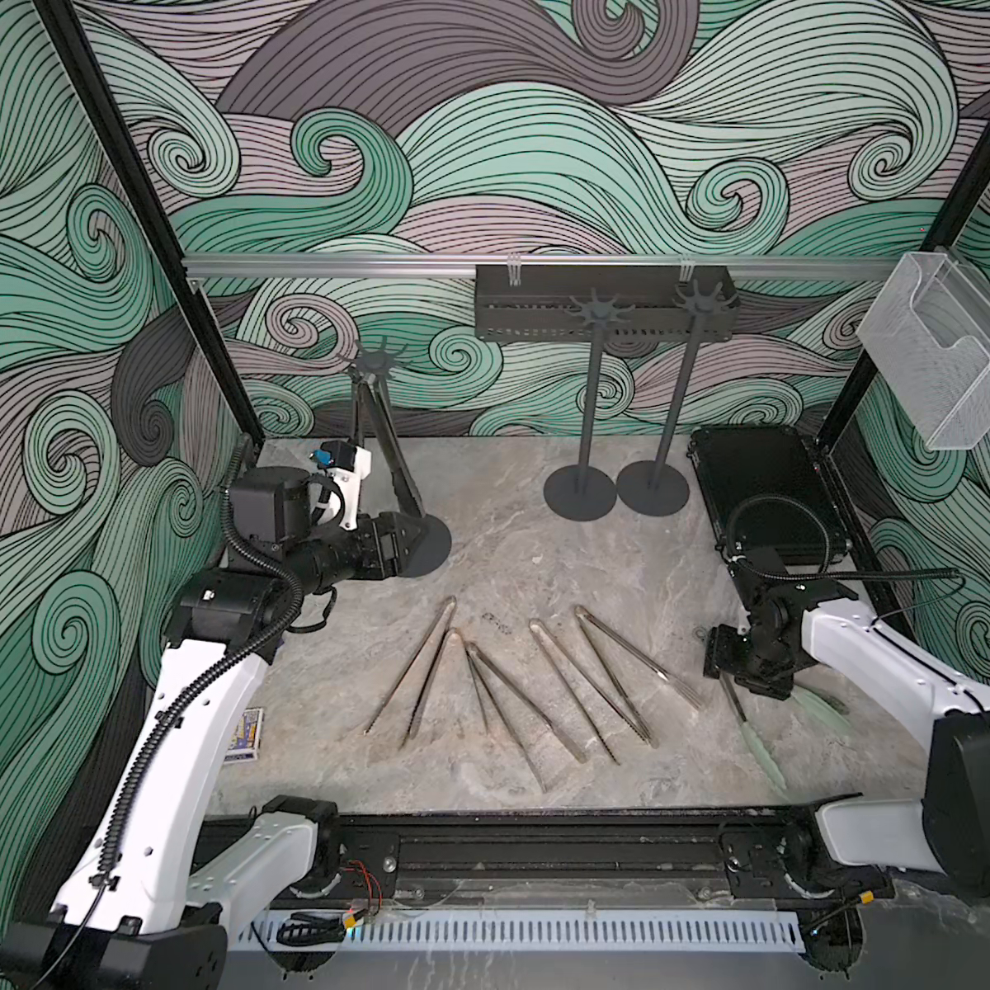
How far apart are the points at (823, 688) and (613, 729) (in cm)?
32.6
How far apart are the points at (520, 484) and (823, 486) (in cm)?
60.7
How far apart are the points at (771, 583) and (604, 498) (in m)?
0.46
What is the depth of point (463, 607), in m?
0.99
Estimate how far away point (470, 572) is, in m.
1.04
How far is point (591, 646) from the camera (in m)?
0.93
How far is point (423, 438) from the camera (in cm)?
126.7
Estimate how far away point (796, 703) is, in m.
0.88
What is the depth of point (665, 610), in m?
0.99
